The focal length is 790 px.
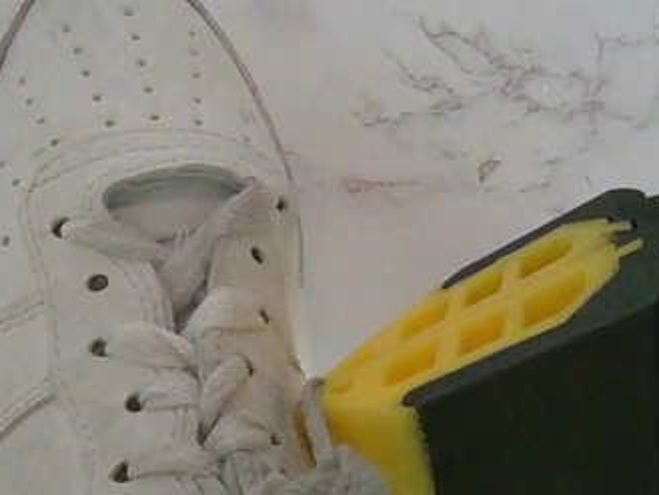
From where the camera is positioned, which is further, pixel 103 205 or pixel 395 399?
pixel 103 205

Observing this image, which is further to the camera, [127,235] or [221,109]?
[221,109]

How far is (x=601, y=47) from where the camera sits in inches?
13.83

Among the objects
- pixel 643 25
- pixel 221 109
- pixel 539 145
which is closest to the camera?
pixel 221 109

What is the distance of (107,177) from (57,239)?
1.5cm

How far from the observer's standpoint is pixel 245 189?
0.16 meters

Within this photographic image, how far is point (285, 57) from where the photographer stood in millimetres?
271

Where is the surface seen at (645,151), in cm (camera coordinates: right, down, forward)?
(13.2, -3.9, 33.6)

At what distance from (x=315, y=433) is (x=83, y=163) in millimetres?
71

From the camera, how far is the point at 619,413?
0.323ft

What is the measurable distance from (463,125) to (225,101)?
13.6cm

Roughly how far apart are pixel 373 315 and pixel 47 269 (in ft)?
0.40

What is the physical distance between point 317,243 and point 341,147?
1.51 inches

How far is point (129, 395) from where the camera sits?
128 mm

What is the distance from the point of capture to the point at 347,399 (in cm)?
12.5

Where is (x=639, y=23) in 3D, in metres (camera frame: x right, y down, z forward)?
(0.142, -0.101, 0.372)

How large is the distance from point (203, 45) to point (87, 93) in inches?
1.37

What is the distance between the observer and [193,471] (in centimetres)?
12.0

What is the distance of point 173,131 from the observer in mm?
163

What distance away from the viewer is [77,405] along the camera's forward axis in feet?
0.42

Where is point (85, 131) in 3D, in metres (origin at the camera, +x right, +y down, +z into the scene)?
(-0.049, -0.023, 0.160)

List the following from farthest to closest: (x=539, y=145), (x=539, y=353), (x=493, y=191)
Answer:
(x=539, y=145), (x=493, y=191), (x=539, y=353)

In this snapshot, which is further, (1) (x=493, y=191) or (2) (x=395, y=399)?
(1) (x=493, y=191)
